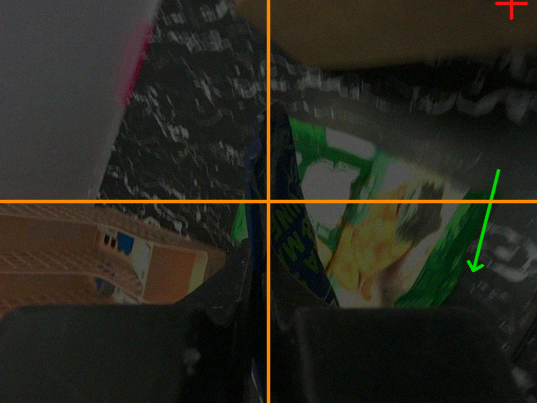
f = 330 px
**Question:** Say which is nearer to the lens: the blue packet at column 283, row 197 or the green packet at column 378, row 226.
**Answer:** blue packet

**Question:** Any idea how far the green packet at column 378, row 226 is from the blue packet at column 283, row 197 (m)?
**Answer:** 0.219

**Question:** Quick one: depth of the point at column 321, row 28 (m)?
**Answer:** 0.303

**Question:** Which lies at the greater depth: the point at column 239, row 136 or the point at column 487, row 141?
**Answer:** point at column 239, row 136

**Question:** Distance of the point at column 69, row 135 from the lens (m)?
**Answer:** 0.627

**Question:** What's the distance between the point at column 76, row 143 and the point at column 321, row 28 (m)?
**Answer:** 0.542

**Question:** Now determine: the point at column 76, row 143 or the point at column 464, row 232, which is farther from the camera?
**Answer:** point at column 76, row 143

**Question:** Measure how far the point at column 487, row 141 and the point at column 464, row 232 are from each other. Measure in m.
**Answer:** 0.102

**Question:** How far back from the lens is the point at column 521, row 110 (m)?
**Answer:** 0.313

